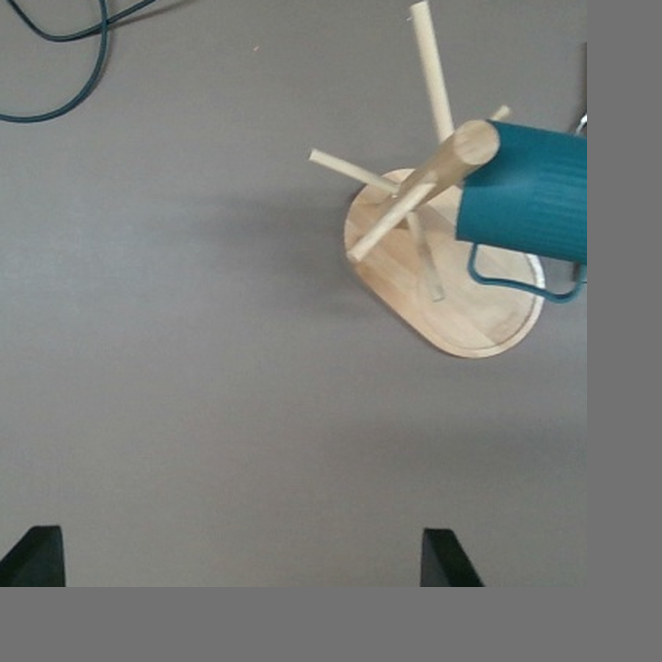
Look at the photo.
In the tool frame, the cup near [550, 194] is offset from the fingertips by 17 centimetres right, 13 centimetres up and 20 centimetres forward.
